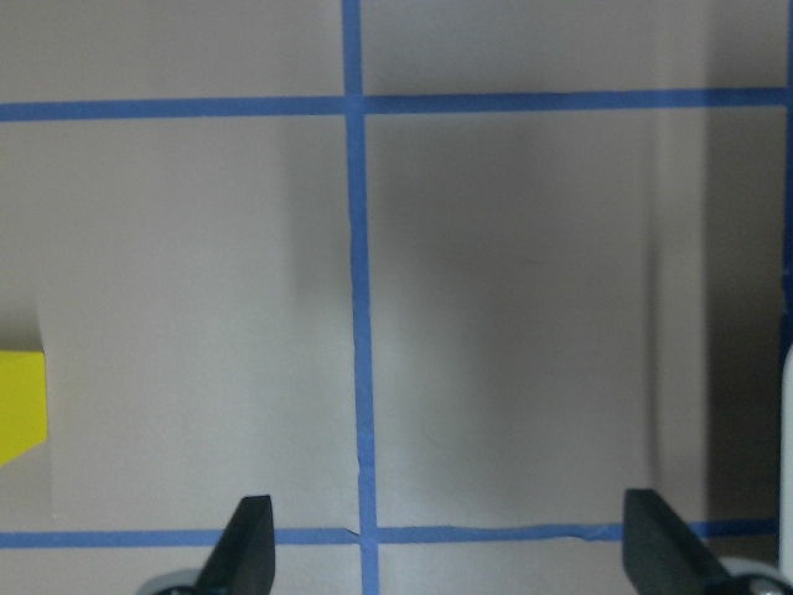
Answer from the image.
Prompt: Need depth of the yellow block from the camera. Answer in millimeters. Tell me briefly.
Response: Relative to the camera, the yellow block sits at a depth of 310mm.

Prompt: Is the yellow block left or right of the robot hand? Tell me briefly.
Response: To center on the yellow block, the arm must translate left.

